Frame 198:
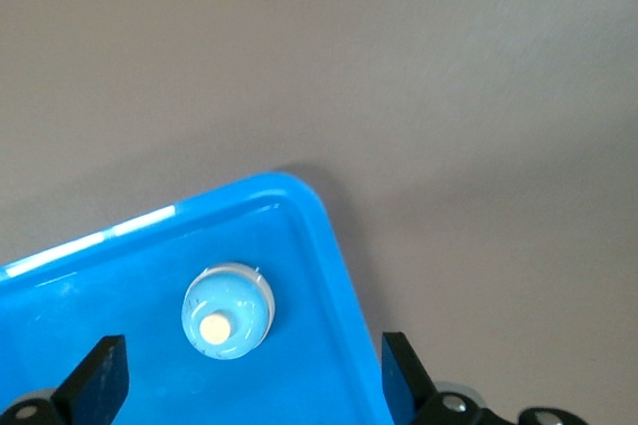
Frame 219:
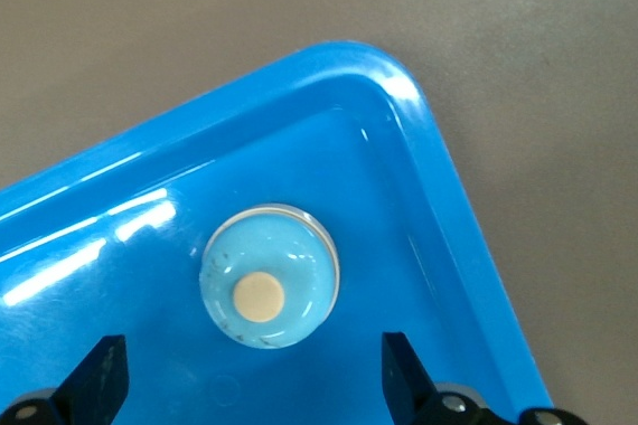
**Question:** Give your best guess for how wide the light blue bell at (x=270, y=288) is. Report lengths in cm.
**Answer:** Approx. 6.0 centimetres.

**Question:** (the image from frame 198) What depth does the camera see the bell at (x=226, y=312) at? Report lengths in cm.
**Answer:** Approx. 28.2 centimetres.

